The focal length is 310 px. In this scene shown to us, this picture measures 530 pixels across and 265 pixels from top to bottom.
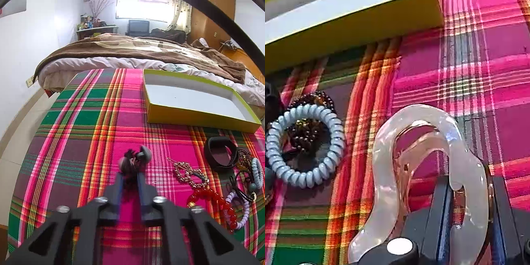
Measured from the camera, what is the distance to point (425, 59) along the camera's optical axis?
0.705 ft

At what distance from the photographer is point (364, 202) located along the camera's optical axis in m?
0.162

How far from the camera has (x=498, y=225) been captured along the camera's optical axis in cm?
8.8

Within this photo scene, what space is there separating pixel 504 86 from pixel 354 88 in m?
0.107

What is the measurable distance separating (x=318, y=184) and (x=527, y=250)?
135 mm

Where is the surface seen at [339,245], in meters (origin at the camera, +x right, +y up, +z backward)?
(-0.032, -0.058, -0.152)

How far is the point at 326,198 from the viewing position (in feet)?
0.569

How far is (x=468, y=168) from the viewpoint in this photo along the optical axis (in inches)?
4.34

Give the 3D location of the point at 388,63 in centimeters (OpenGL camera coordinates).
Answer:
(-0.7, 5.1, -22.7)

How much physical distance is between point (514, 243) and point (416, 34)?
0.644ft

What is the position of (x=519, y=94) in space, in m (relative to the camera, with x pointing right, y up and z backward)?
(0.069, 0.021, -0.167)

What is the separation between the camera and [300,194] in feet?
0.597

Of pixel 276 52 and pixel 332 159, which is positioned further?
pixel 276 52

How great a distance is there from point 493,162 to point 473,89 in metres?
0.054

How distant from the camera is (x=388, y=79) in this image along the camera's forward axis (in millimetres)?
216

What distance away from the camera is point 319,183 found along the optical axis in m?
0.177

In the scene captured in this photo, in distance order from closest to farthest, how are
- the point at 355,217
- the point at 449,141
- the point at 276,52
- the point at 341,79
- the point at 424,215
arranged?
1. the point at 424,215
2. the point at 449,141
3. the point at 355,217
4. the point at 341,79
5. the point at 276,52

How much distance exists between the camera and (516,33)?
7.88 inches

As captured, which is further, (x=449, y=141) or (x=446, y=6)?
(x=446, y=6)

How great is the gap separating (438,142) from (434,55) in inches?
4.14

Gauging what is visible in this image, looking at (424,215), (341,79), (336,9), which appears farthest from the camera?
(336,9)

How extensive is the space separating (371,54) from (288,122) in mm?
90

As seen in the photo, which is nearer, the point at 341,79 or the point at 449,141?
the point at 449,141
